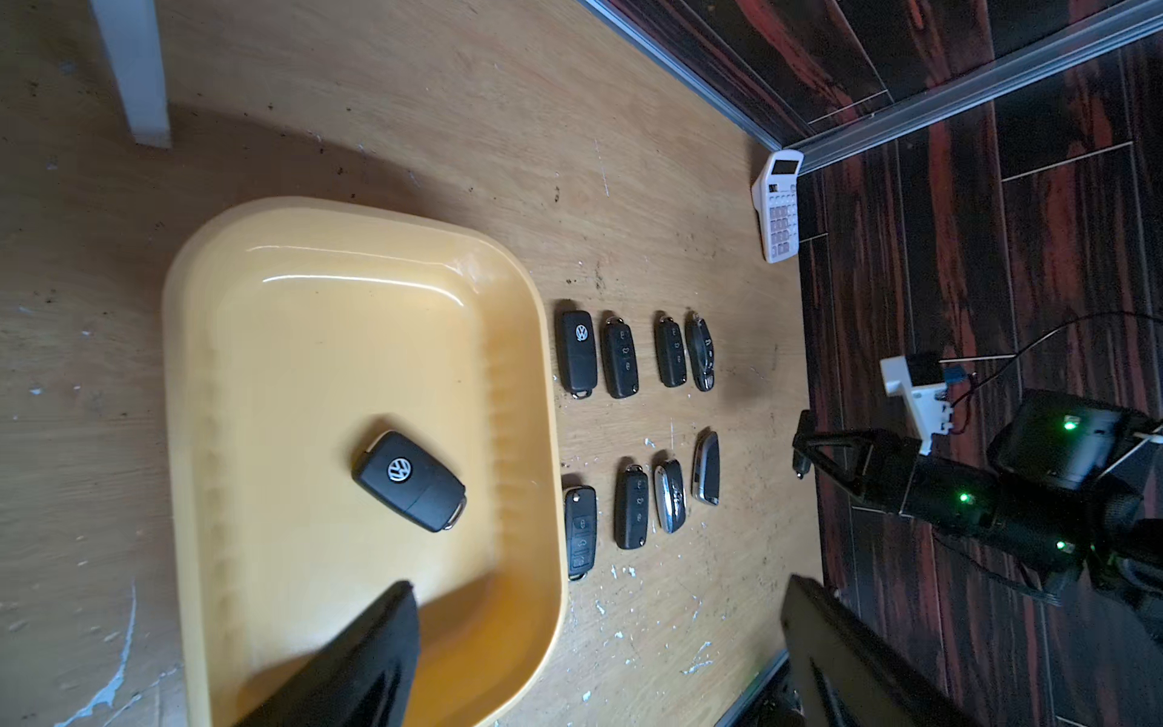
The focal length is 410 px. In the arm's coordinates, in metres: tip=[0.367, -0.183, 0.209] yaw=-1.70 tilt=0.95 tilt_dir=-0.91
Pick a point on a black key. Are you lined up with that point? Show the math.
Black key: at (668, 334)
Going straight down, the gripper lands at: (355, 501)
Offset right in the picture ≈ 0.280 m
Offset up in the picture ≈ 0.132 m
Picture right, in the arm's axes = (cos(yaw), sin(yaw)) = (cos(-1.70), sin(-1.70)) = (-0.129, -0.992)
Picture up, in the arm's axes = (-sin(yaw), cos(yaw)) = (0.992, -0.129)
Move = offset right × picture right + offset up × picture up = 0.280 × (-0.129, -0.992) + 0.132 × (0.992, -0.129) = (0.095, -0.295) m
Target = tip + move = (0.367, -0.183) + (0.095, -0.295) = (0.462, -0.478) m
Length of the move = √(0.095² + (-0.295)²) = 0.310 m
Lined up (within 0.02 m)? 0.310 ≥ 0.02, so no
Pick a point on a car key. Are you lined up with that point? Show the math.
Car key: at (397, 473)
Going straight down, the gripper lands at: (355, 501)
Offset right in the picture ≈ 0.015 m
Offset up in the picture ≈ 0.014 m
Picture right, in the arm's axes = (cos(yaw), sin(yaw)) = (cos(-1.70), sin(-1.70)) = (-0.129, -0.992)
Picture up, in the arm's axes = (-sin(yaw), cos(yaw)) = (0.992, -0.129)
Move = offset right × picture right + offset up × picture up = 0.015 × (-0.129, -0.992) + 0.014 × (0.992, -0.129) = (0.012, -0.017) m
Target = tip + move = (0.367, -0.183) + (0.012, -0.017) = (0.379, -0.200) m
Length of the move = √(0.012² + (-0.017)²) = 0.021 m
Lined up (within 0.02 m)? 0.021 ≥ 0.02, so no
